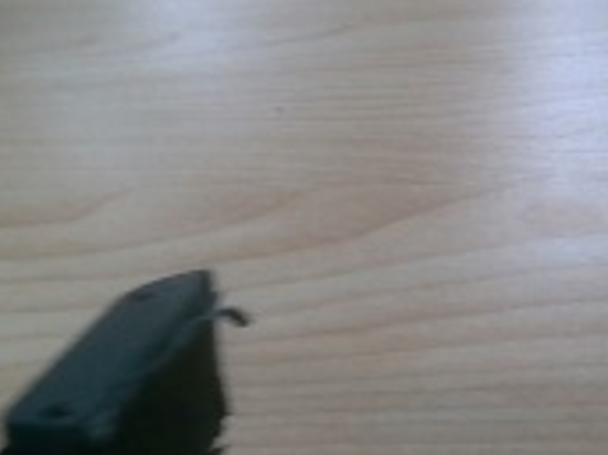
Need the farther of pixel (577,115) and pixel (449,23) from the camera.
1) pixel (577,115) 2) pixel (449,23)
2)
So how far is pixel (449,23) from pixel (510,119)?
1) 3.9 centimetres 2) 2.3 centimetres 3) 6.7 centimetres 4) 11.5 centimetres
3)
Estimate how far from the lens pixel (517,204) is.
1) 30.2 centimetres 2) 12.3 centimetres 3) 47.3 centimetres 4) 19.3 centimetres
4)
Note to self: check how much farther pixel (449,286) is from the camera than pixel (119,399).
1) 3.8 centimetres 2) 17.4 centimetres 3) 10.5 centimetres 4) 6.3 centimetres
3)
How far does the camera sit from pixel (510,119)?
1) 12.2 centimetres 2) 22.4 centimetres
2)
Give me the depth of pixel (193,385).
1) 8.6 centimetres 2) 3.9 centimetres
1)
